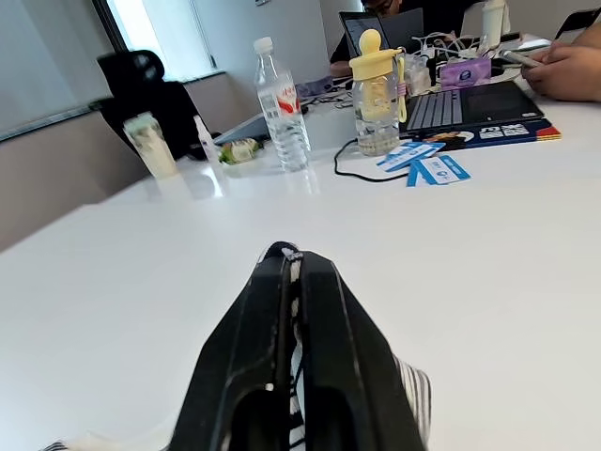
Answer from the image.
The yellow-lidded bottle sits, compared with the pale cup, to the right in the photo.
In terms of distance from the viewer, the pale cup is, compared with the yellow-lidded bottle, farther.
